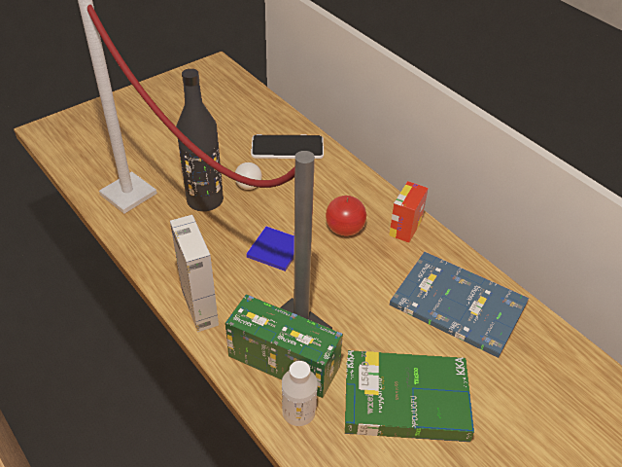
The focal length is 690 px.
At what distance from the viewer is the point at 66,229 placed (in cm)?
231.2

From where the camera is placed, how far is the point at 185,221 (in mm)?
1125

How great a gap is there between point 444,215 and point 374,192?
0.251 m

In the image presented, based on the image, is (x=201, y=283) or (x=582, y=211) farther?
(x=582, y=211)

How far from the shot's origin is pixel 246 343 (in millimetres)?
1107

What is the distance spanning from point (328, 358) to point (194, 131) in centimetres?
49.4

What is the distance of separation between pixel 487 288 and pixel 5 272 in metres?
1.573

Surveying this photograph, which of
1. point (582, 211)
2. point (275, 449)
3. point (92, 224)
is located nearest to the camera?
point (275, 449)

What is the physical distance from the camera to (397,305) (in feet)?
4.044

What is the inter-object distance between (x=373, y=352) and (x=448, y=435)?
0.575ft

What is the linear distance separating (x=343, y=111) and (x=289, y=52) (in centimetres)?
23.9

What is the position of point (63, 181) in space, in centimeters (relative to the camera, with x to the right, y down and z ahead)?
(-52.2, -11.0, 145.8)

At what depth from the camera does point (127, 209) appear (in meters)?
1.394

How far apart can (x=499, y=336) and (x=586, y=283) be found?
0.289 m

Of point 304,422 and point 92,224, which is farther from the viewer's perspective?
point 92,224

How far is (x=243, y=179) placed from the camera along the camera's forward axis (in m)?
1.074

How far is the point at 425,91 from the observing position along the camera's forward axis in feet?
4.893

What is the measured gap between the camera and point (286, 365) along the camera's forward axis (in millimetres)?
1094

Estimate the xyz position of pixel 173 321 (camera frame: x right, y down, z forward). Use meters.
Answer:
(-0.241, 0.154, 1.211)

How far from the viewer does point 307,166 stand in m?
0.934

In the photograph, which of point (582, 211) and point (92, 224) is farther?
point (92, 224)

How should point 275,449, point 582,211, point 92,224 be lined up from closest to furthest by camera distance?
1. point 275,449
2. point 582,211
3. point 92,224

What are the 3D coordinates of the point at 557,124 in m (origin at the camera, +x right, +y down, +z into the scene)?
(0.993, -0.440, 2.785)
